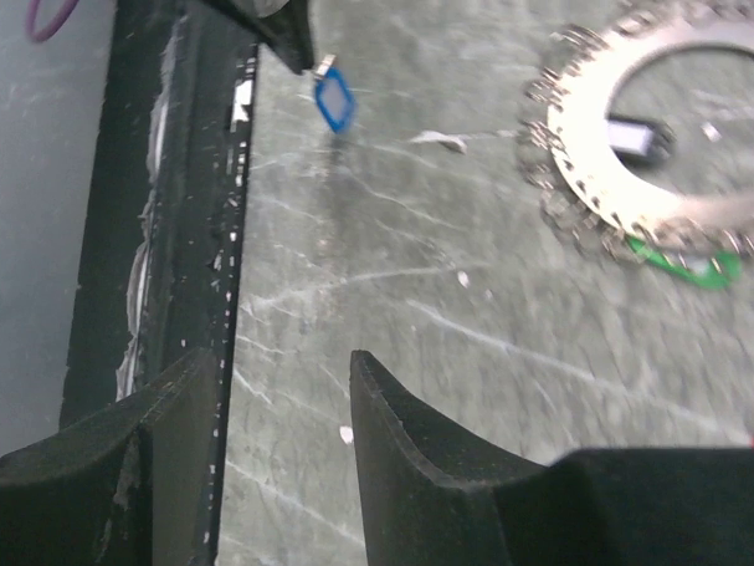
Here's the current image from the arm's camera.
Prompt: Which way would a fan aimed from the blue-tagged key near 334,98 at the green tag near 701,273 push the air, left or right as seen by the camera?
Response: right

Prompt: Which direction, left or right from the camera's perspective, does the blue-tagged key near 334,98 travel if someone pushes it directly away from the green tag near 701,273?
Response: left

